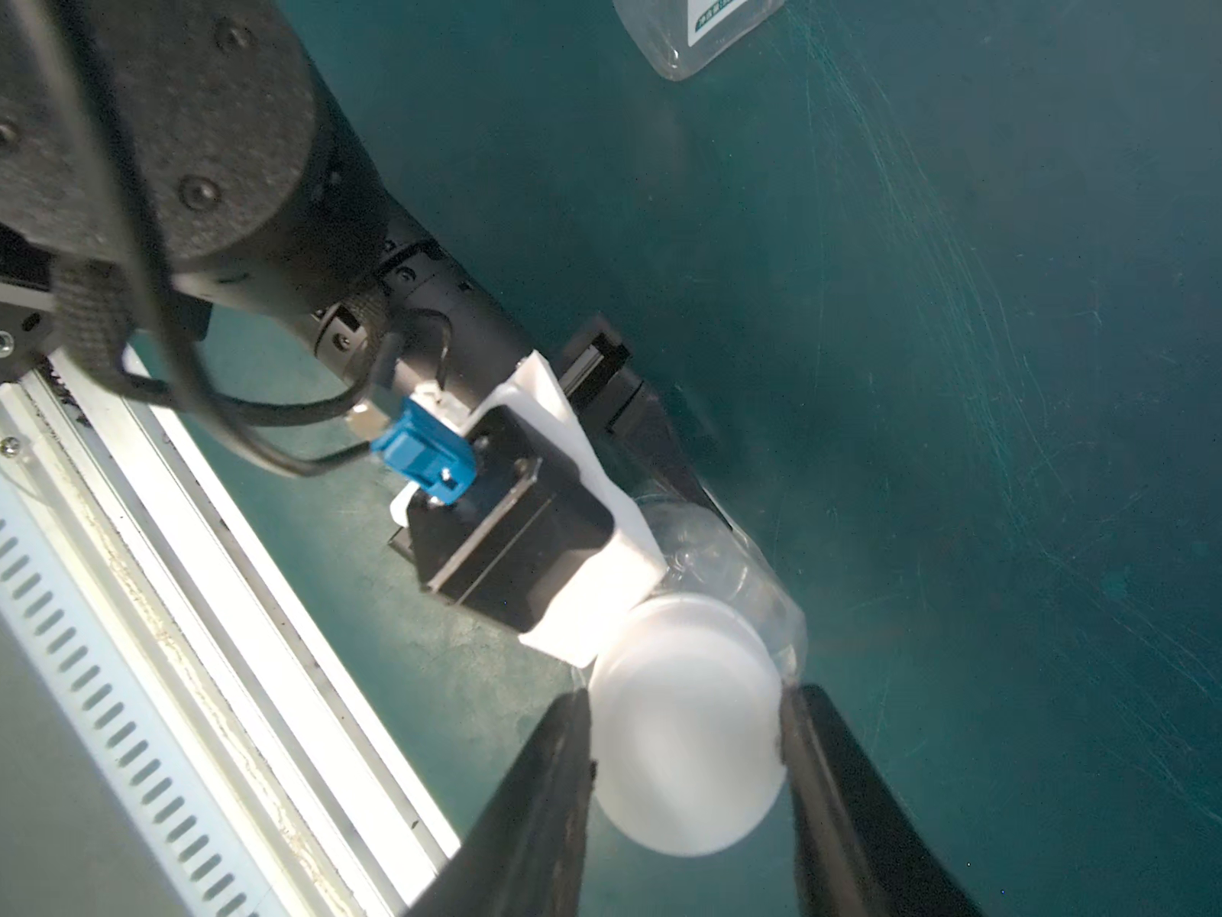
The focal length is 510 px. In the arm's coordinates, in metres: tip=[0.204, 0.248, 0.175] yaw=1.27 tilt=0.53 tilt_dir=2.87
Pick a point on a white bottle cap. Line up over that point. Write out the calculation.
White bottle cap: at (683, 682)
Going straight down, the gripper lands at: (675, 710)
Gap right in the picture ≈ 0.002 m
Gap up in the picture ≈ 0.005 m
Picture right, in the arm's axes = (cos(yaw), sin(yaw)) = (cos(1.27), sin(1.27)) = (0.296, 0.955)
Picture up, in the arm's axes = (-sin(yaw), cos(yaw)) = (-0.955, 0.296)
Move = gap right * picture right + gap up * picture up = 0.002 * (0.296, 0.955) + 0.005 * (-0.955, 0.296) = (-0.004, 0.003) m
Target = tip + move = (0.204, 0.248) + (-0.004, 0.003) = (0.200, 0.251) m
Distance to move = sqrt((-0.004)^2 + 0.003^2) = 0.005 m
Already lined up (within 0.02 m)? 0.005 < 0.02, so yes
